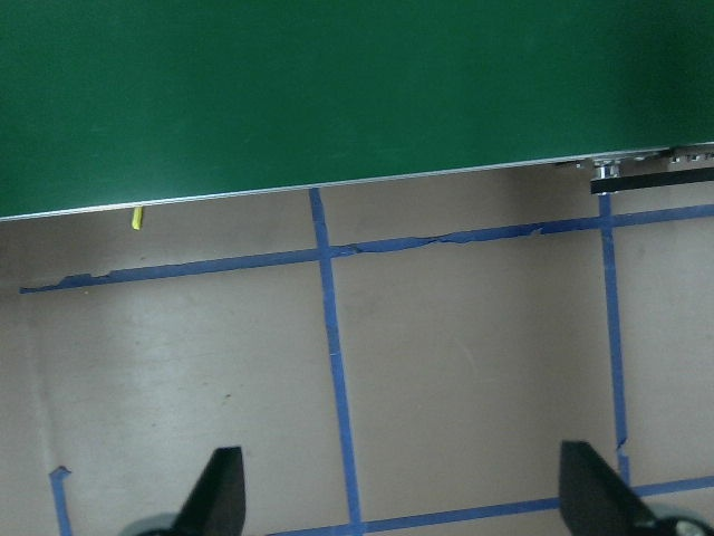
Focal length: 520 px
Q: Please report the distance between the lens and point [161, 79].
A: 34.3 centimeters
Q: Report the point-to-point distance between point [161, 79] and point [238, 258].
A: 14.9 centimeters
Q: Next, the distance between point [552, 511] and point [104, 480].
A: 39.4 centimeters
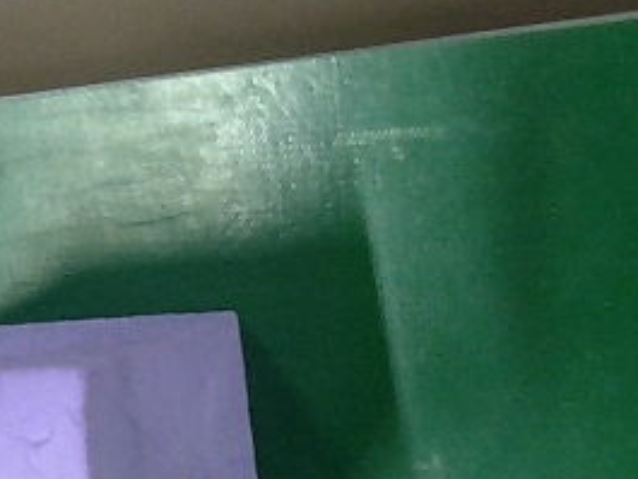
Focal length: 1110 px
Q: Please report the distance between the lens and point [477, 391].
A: 19.1 centimeters
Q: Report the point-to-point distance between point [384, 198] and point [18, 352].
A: 6.6 centimeters
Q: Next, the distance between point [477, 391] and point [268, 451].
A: 4.0 centimeters
